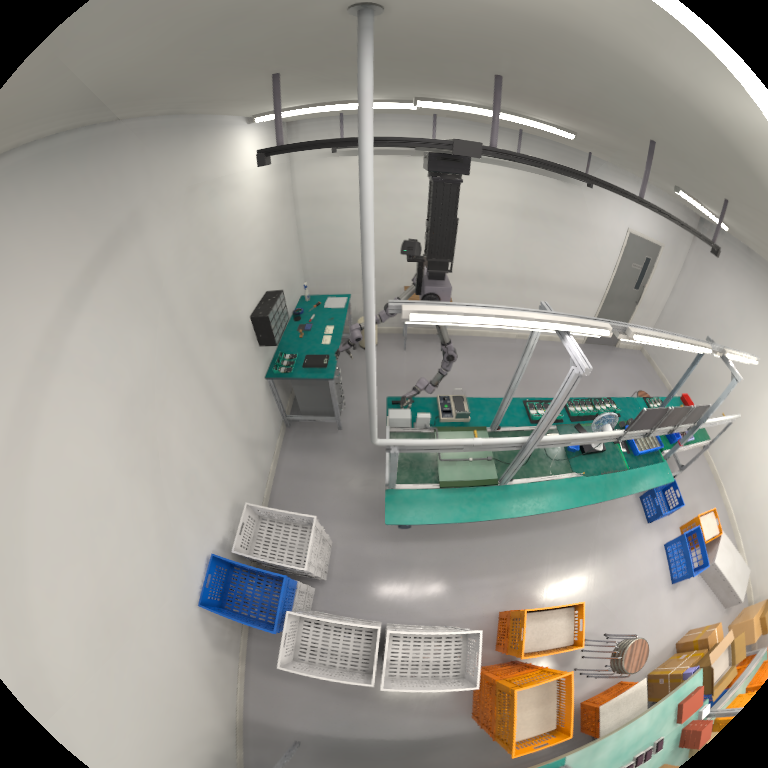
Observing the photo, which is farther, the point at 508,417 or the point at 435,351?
the point at 435,351

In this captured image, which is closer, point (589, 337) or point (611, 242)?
point (611, 242)

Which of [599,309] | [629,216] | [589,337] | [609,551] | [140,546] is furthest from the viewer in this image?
[589,337]

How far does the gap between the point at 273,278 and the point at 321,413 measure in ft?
4.60

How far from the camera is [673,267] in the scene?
2.72 m

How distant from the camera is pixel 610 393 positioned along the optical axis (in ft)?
10.59

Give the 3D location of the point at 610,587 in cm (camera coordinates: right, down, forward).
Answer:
(204.1, 183.4, 159.6)

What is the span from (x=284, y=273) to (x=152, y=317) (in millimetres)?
1896

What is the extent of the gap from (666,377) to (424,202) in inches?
189.18

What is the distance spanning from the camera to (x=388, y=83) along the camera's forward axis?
91.3 centimetres

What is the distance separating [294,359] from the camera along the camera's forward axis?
2487 mm

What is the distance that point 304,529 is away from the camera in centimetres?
174.8

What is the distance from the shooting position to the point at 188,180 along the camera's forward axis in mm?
1016

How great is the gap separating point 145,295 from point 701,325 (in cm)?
608.7

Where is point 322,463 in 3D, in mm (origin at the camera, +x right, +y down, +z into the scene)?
(-575, 743, 2618)

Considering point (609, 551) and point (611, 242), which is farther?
point (611, 242)

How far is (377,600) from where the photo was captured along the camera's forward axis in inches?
69.91

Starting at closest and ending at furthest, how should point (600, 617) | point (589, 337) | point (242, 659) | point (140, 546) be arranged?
1. point (140, 546)
2. point (242, 659)
3. point (600, 617)
4. point (589, 337)

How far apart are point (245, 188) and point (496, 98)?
1761mm

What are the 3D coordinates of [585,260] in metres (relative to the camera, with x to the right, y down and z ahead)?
(2.678, -1.641, 2.988)

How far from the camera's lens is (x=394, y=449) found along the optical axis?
1.37 meters

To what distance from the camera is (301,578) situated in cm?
187.1

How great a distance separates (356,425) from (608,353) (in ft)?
13.88
